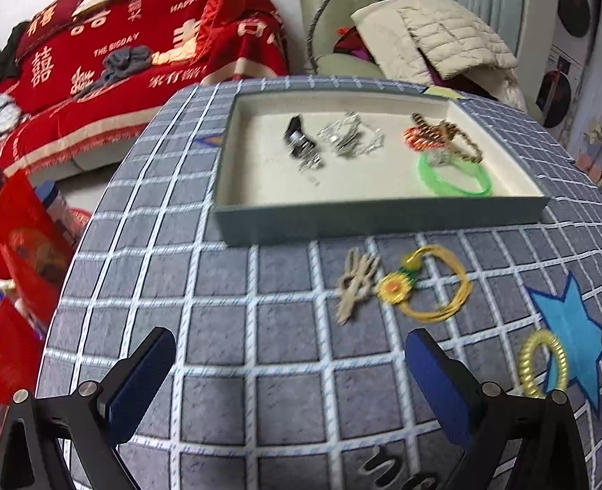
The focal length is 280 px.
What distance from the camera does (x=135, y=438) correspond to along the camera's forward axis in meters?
0.101

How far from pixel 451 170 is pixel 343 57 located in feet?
2.326

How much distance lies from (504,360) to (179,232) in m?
0.242

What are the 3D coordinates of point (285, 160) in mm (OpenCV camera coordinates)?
(-14, -77, 244)

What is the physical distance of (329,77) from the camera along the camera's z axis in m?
0.419

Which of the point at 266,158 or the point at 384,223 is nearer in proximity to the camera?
the point at 384,223

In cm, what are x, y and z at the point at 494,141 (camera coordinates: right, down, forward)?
(22.5, -11.9, 24.8)

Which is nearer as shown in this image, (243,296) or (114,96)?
(243,296)

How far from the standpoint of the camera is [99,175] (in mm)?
1155

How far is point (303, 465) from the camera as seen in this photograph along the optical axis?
101 millimetres

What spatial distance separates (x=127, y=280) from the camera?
0.540ft

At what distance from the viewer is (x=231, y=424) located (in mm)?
113

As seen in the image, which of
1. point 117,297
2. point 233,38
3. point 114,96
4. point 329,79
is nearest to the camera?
point 117,297

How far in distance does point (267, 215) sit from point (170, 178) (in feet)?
0.437

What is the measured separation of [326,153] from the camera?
9.87 inches

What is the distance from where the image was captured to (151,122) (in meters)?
0.318

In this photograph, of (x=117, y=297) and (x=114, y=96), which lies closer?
(x=117, y=297)

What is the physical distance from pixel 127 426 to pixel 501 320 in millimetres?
206

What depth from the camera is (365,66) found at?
0.666 meters

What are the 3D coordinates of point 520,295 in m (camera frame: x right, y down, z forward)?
(0.163, 0.036, 0.156)

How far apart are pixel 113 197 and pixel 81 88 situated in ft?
5.260

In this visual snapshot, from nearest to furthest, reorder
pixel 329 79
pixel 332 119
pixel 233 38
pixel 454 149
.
pixel 454 149 → pixel 332 119 → pixel 329 79 → pixel 233 38

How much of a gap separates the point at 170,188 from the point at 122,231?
0.059m
